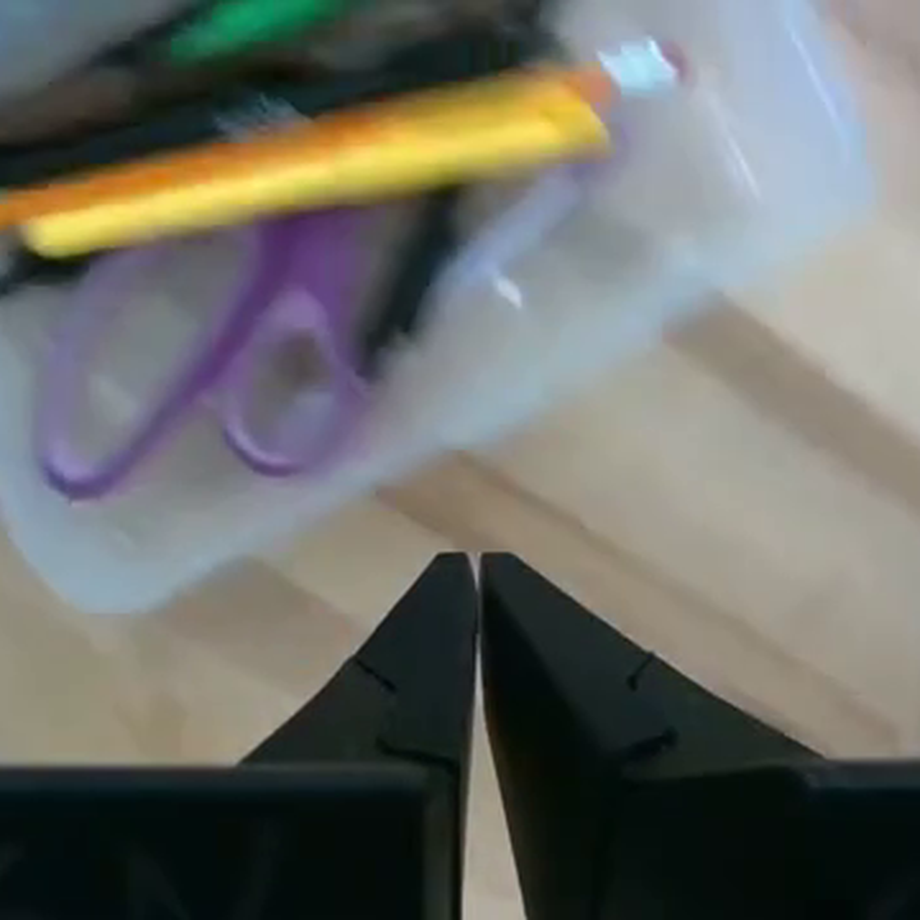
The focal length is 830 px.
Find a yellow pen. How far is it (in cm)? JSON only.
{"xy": [509, 123], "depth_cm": 18.7}
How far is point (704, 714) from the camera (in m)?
0.065
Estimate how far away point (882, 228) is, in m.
0.233
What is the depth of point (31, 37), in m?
0.207
